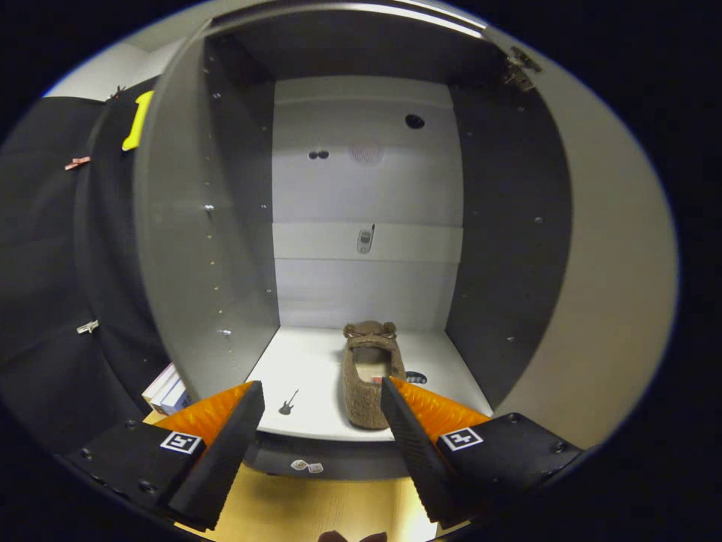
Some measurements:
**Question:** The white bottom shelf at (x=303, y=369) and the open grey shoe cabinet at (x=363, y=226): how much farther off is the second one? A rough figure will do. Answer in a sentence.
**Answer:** Measured from the camera, the open grey shoe cabinet at (x=363, y=226) sits behind the white bottom shelf at (x=303, y=369) by 8 cm.

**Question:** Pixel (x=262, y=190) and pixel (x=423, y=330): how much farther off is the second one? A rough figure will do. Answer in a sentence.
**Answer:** Measured from the camera, pixel (x=423, y=330) sits behind pixel (x=262, y=190) by 12 cm.

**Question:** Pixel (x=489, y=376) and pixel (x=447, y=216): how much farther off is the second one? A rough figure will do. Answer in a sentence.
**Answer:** Measured from the camera, pixel (x=447, y=216) sits behind pixel (x=489, y=376) by 14 cm.

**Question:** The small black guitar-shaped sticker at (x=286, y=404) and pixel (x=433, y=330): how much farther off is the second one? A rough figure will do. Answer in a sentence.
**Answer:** Measured from the camera, pixel (x=433, y=330) sits behind the small black guitar-shaped sticker at (x=286, y=404) by 21 cm.

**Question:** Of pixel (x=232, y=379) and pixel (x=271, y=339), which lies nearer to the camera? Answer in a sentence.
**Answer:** Of pixel (x=232, y=379) and pixel (x=271, y=339), the lower depth value goes to pixel (x=232, y=379).

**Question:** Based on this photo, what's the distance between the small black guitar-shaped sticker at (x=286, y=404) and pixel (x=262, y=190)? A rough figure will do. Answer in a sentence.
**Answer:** The 3D distance between the small black guitar-shaped sticker at (x=286, y=404) and pixel (x=262, y=190) comes to 37 cm.

